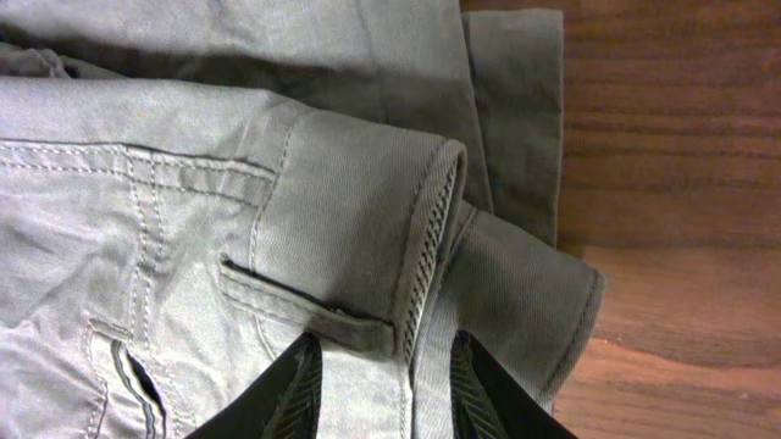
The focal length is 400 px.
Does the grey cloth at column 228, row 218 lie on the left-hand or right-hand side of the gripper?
left
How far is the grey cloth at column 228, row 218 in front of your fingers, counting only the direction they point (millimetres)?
25
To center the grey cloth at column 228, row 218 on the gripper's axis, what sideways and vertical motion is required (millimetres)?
left: 43, up: 27
